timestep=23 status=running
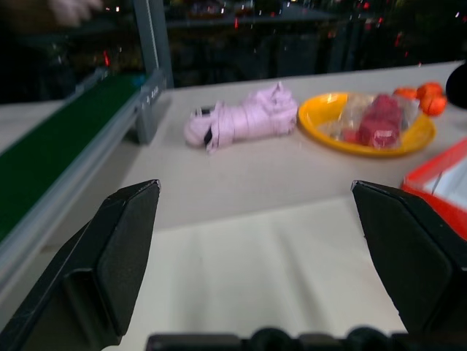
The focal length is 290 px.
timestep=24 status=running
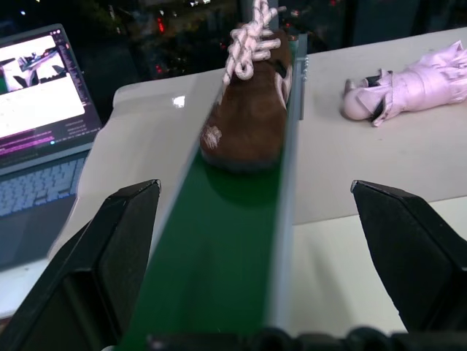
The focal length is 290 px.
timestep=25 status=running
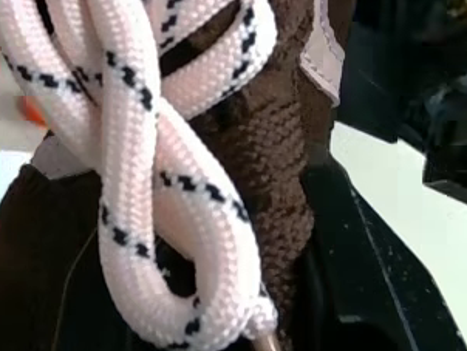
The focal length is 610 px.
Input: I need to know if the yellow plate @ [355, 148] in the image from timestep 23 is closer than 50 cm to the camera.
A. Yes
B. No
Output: A
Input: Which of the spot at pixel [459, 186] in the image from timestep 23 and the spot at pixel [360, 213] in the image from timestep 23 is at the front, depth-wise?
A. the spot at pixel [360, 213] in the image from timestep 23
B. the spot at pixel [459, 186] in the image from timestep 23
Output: A
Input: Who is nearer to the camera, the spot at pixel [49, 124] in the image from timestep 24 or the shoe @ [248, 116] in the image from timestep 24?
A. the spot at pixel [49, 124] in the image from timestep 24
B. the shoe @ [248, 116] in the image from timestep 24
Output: B
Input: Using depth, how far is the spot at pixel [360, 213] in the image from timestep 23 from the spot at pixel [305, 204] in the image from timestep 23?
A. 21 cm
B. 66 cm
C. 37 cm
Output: A
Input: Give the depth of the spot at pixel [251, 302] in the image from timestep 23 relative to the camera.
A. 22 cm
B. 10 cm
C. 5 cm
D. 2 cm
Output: A
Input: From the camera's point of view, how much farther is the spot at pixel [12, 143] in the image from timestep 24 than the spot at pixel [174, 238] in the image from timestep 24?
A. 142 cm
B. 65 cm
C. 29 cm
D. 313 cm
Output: C
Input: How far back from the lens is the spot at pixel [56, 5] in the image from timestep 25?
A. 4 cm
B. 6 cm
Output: B
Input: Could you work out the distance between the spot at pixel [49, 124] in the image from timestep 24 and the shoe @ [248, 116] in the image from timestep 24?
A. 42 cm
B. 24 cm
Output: A
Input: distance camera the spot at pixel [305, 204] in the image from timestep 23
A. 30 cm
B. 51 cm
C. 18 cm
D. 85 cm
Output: A
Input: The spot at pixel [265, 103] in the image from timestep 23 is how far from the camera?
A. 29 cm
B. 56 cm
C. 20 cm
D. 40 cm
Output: D
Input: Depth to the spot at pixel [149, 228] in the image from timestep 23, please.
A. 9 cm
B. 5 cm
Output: A
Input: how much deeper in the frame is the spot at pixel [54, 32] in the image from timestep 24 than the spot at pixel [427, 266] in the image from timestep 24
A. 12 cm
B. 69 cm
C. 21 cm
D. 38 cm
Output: D
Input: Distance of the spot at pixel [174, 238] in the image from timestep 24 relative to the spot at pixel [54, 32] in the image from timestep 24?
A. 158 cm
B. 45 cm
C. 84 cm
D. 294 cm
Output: B
